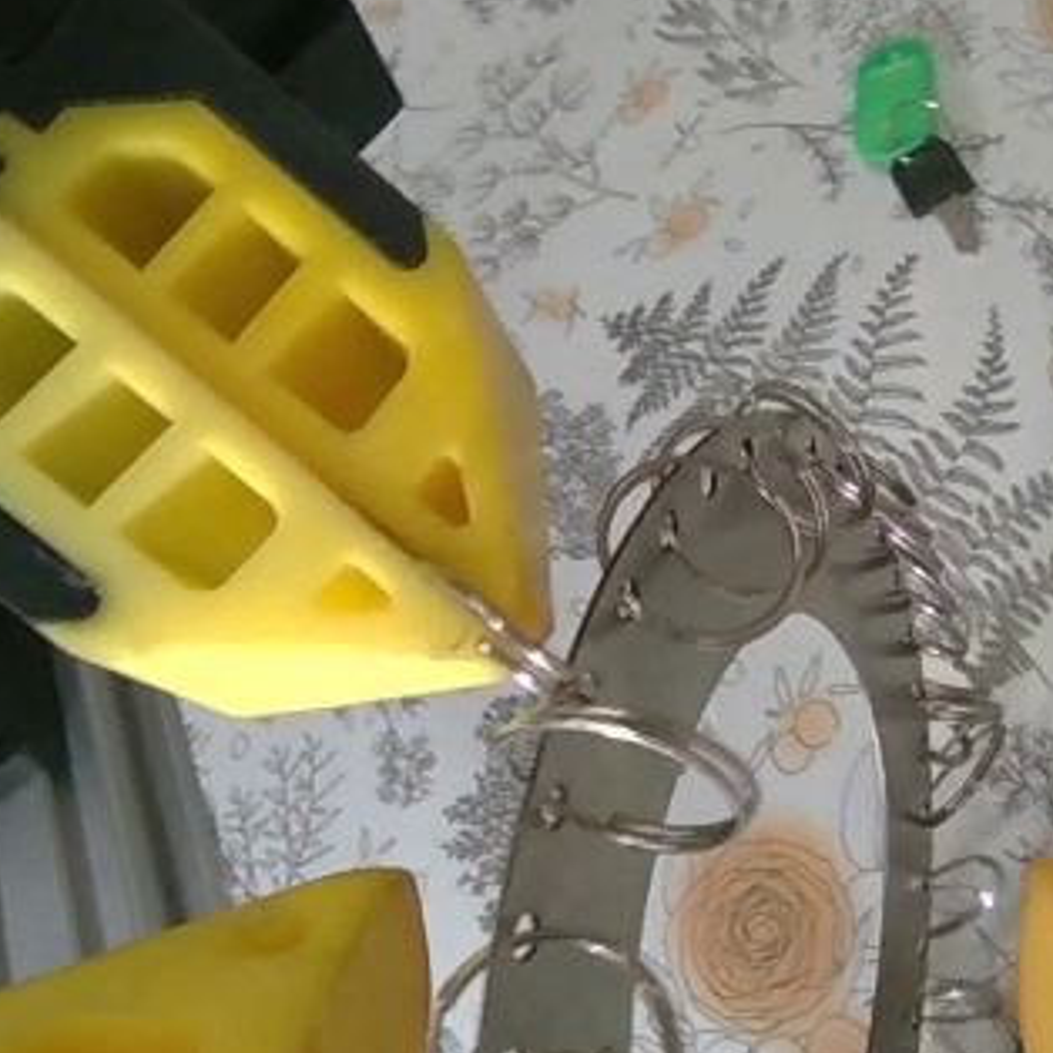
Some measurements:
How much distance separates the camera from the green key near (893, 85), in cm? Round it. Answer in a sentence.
The distance from the camera to the green key near (893, 85) is 36 cm.
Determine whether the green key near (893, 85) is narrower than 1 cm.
No
